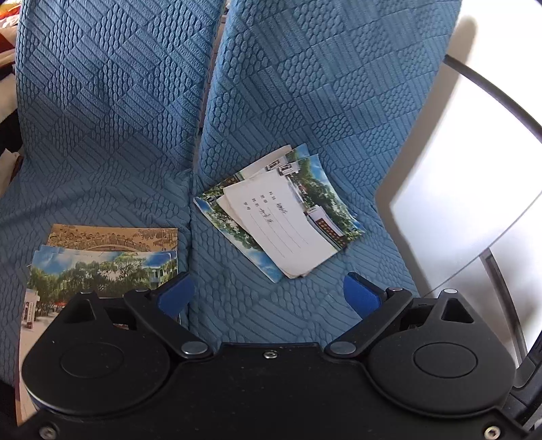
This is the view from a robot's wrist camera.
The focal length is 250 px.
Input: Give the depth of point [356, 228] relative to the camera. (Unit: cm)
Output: 43.2 cm
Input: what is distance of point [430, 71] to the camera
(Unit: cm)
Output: 31.1 cm
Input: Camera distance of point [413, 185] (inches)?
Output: 20.1 in
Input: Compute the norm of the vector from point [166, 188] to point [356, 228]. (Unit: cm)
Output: 32.3 cm
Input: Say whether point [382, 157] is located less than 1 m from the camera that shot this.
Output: Yep
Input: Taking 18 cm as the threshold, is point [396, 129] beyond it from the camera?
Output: Yep
